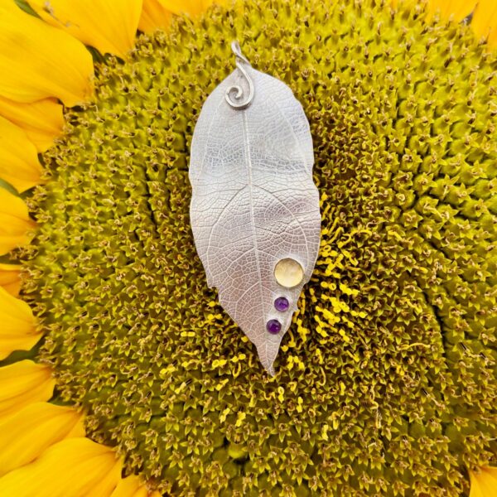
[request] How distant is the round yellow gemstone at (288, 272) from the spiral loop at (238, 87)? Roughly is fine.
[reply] I get 39mm.
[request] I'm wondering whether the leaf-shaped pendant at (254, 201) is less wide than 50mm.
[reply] yes
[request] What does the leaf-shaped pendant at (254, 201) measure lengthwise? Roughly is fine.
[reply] 65mm end to end.
